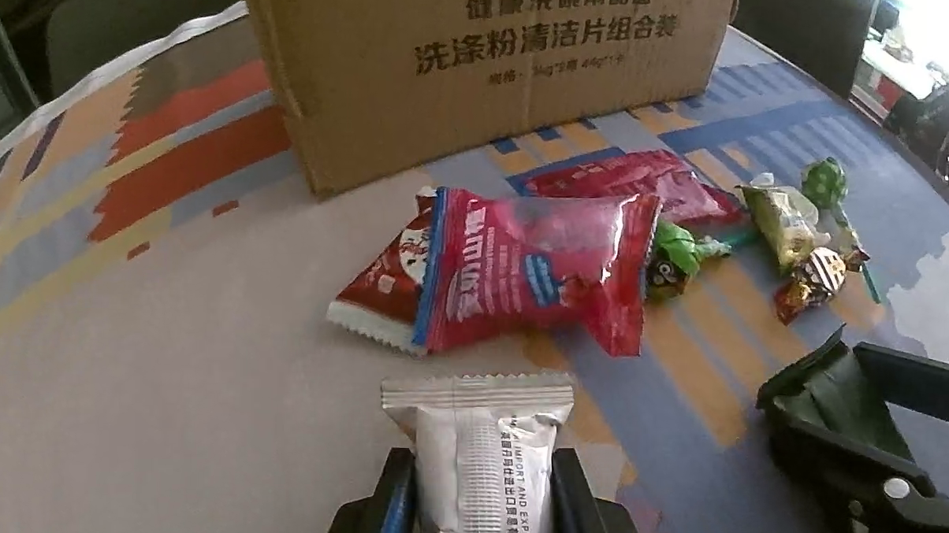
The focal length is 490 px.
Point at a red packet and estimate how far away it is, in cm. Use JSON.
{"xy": [511, 264], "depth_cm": 13.7}
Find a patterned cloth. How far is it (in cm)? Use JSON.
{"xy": [113, 388], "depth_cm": 14.9}
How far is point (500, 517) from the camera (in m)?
0.09
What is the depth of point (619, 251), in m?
0.14
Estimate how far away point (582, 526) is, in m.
0.09
